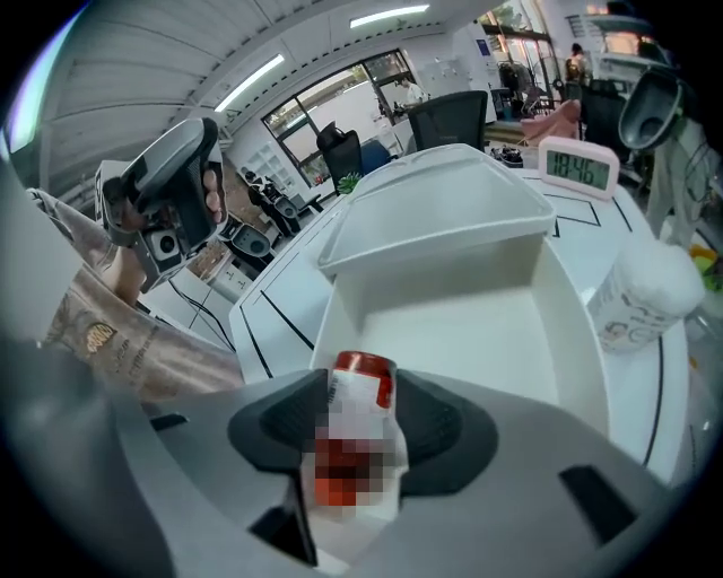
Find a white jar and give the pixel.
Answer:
[643, 297]

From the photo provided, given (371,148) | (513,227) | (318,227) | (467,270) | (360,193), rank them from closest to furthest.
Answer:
(513,227) < (467,270) < (360,193) < (318,227) < (371,148)

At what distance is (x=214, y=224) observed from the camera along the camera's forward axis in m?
0.14

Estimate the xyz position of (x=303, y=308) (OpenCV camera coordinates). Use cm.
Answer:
(-9.5, 3.8, 27.3)

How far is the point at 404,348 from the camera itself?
0.14 m

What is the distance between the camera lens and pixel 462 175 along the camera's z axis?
0.15 metres

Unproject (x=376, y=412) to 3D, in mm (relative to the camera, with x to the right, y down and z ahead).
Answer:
(10, 78, 90)

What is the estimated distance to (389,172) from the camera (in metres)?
0.24

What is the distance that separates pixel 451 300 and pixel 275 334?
26.9cm

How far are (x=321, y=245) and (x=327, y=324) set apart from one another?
0.30m

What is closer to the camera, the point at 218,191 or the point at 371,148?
the point at 218,191

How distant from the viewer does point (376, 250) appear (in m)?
0.12

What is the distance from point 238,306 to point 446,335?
1.689 ft

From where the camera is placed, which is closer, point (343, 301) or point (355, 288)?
point (343, 301)

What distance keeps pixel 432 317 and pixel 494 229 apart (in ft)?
0.29

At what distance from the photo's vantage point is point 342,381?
0.325 ft

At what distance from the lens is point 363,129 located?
3051 mm

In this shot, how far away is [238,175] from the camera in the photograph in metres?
3.23

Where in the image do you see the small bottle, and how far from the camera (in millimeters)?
(362, 390), 95 millimeters
